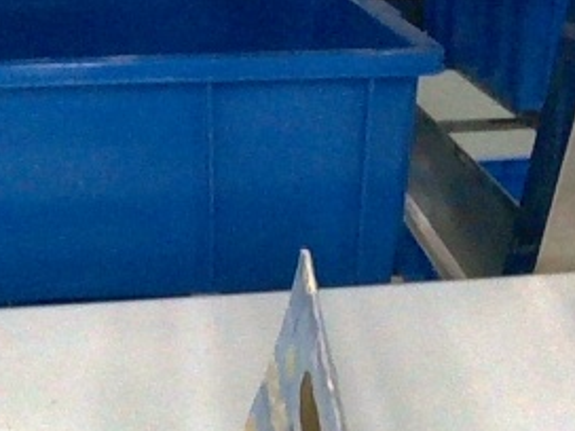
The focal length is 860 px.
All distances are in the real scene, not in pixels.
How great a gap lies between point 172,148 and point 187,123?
1.9 cm

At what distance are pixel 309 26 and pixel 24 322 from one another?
1.453 ft

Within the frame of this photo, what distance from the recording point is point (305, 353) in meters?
0.280

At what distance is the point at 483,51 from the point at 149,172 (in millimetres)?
604

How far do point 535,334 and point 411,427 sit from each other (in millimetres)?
99

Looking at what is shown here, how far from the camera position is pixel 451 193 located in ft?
2.276

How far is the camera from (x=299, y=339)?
290mm

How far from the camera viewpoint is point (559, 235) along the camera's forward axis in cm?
51.8

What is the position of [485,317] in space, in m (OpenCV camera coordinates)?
(0.110, 0.057, 0.496)

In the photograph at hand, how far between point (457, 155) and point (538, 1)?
0.975 ft

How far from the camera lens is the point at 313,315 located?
27.7 centimetres

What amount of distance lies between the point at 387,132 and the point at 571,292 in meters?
0.143

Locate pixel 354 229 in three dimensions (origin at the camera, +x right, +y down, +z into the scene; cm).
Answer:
(4.3, 0.9, 57.2)

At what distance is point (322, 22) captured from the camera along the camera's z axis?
0.770 m

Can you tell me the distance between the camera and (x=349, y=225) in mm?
570

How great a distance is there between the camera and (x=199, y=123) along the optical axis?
0.519m

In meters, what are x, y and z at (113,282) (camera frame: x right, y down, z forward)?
(-0.116, 0.044, 0.562)

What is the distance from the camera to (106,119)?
1.666ft
